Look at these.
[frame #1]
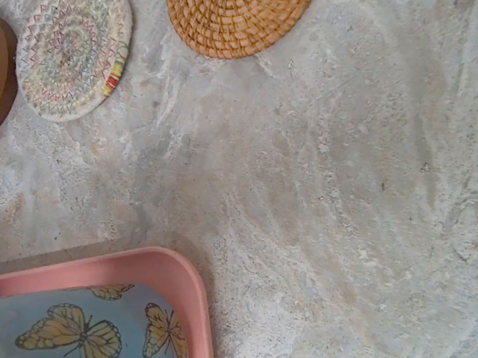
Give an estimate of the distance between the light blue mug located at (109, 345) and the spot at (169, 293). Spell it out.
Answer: Three inches
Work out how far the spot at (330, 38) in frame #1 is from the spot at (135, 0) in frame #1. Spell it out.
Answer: Six inches
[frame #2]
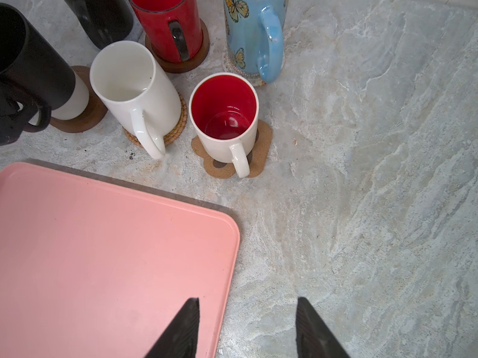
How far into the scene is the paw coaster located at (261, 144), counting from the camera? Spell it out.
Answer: Thirteen inches
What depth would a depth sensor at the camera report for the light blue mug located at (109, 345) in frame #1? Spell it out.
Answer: Seven inches
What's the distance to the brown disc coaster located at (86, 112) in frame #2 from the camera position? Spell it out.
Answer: Fourteen inches
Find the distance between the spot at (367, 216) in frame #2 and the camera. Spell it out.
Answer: Twelve inches
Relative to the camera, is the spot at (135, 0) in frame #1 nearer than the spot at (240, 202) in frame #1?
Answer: No
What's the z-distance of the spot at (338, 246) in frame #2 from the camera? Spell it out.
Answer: Eleven inches
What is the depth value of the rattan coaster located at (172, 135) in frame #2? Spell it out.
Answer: Thirteen inches
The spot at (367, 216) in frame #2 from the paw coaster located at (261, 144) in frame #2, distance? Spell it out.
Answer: Seven inches
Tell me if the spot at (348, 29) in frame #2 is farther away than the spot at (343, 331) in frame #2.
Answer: Yes
